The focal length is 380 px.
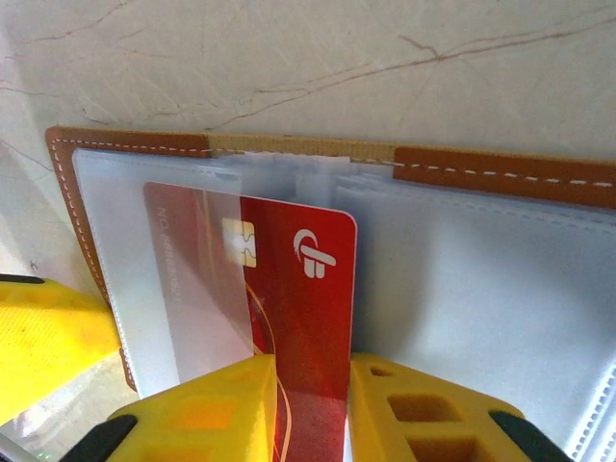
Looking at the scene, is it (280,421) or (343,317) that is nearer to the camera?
(343,317)

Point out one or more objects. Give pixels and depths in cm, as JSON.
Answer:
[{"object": "open card holder", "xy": [500, 166], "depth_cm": 6.4}, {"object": "red credit card", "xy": [299, 289], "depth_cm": 8.0}]

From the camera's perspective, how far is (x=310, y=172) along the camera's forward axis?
76 mm

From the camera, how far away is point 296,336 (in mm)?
86

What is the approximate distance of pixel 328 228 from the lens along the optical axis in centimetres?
7.2

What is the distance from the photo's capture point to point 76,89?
0.11m

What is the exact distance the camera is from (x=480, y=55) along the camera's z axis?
0.06m

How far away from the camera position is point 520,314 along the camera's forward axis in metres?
0.07

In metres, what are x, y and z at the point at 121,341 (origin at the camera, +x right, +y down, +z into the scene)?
(-0.063, 0.038, 0.131)

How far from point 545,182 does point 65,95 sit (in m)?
0.12

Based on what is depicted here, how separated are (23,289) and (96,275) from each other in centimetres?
2.7

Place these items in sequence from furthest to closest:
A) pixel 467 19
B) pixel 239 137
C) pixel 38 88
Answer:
pixel 38 88 → pixel 239 137 → pixel 467 19

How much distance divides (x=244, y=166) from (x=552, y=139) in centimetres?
5.7

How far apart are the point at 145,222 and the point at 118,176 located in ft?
0.04

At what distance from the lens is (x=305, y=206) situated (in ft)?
0.24

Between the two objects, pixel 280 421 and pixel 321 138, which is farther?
pixel 280 421

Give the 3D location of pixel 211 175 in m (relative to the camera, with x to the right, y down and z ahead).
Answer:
(-0.020, -0.012, 0.082)

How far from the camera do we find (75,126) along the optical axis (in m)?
0.11
